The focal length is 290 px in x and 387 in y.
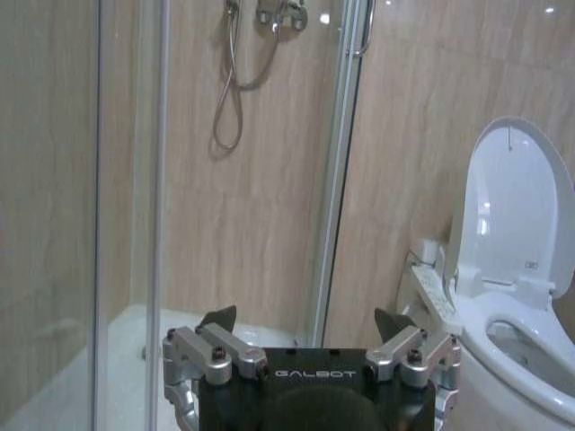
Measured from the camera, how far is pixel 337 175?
0.894 m

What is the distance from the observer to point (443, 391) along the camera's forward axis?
0.158 meters

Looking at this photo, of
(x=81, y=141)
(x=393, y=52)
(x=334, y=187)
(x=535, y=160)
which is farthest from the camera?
(x=393, y=52)

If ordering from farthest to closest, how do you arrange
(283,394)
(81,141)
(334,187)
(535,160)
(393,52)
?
(393,52)
(535,160)
(334,187)
(81,141)
(283,394)

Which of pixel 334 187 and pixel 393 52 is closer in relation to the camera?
pixel 334 187

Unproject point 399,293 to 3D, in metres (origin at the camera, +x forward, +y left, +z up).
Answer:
(1.286, -0.470, -0.241)

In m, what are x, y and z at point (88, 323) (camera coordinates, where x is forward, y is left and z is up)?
(0.544, 0.377, -0.145)

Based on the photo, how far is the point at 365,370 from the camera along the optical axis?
0.146m

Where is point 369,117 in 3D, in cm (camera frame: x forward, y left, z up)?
(125.0, -33.1, 32.6)

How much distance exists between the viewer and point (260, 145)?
1.244m

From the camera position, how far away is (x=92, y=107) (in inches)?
19.65

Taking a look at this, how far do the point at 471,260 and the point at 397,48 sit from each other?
0.694m

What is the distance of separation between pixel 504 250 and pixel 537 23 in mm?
753

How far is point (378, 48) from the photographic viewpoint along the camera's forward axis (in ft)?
3.986

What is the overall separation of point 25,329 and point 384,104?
4.065 feet

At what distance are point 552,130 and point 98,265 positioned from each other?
168.6cm

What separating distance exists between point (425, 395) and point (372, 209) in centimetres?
119.9

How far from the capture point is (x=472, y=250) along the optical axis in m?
1.024

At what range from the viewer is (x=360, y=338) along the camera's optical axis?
1355 mm

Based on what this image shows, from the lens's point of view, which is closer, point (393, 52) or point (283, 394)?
point (283, 394)

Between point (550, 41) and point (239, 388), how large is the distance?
165.9cm

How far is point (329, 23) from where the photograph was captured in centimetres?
119.5

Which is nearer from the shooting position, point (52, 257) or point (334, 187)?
point (52, 257)
